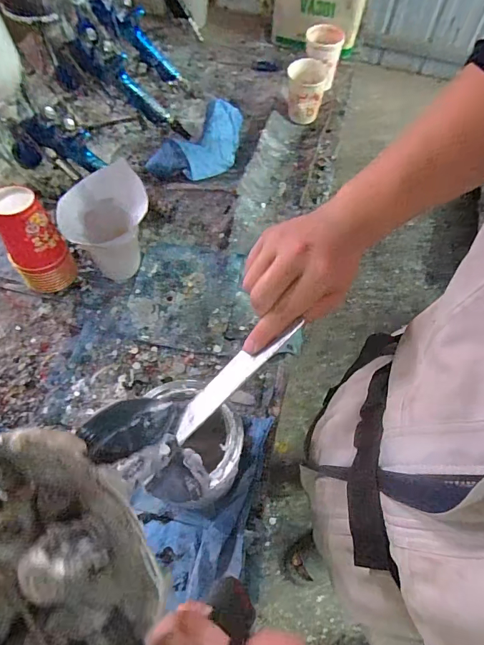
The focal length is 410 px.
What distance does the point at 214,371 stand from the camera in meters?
0.553

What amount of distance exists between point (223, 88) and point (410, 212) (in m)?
0.624

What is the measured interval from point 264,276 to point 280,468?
3.854 feet

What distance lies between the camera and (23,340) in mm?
565

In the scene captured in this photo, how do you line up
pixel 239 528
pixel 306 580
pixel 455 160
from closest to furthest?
pixel 455 160
pixel 239 528
pixel 306 580

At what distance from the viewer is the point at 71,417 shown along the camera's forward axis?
0.513 metres

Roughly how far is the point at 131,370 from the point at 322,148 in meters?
0.544

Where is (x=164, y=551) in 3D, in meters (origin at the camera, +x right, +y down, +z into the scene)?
(-0.087, 0.265, 0.445)

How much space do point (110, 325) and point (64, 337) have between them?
0.062 metres

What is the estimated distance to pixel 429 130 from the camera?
0.391 meters

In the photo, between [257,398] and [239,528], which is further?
[257,398]

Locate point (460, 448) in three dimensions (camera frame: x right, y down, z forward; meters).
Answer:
(0.150, 0.088, 0.263)

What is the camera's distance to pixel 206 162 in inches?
26.75

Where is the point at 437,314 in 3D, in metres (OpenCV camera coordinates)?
(0.157, -0.003, 0.319)

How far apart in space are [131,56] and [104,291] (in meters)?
0.453

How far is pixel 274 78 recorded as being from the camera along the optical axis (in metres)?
0.880

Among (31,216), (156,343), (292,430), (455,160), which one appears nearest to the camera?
(455,160)

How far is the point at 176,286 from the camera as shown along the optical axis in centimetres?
61.9

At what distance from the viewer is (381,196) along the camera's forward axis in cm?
40.5

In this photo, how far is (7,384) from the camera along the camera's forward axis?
532mm

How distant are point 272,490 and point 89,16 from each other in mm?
1271

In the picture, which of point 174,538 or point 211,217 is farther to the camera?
point 211,217

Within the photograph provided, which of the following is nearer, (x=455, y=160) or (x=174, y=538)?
(x=455, y=160)
